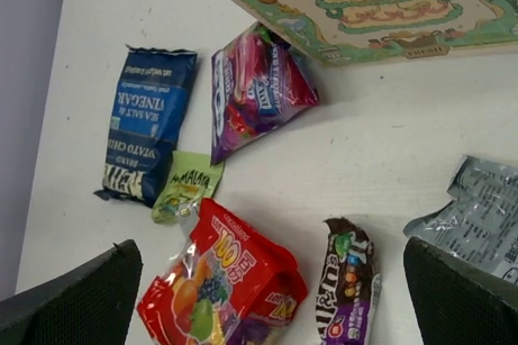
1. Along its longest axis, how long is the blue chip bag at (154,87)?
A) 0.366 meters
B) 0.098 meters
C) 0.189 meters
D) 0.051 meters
C)
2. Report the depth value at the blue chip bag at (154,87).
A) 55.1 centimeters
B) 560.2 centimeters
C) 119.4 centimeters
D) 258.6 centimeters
A)
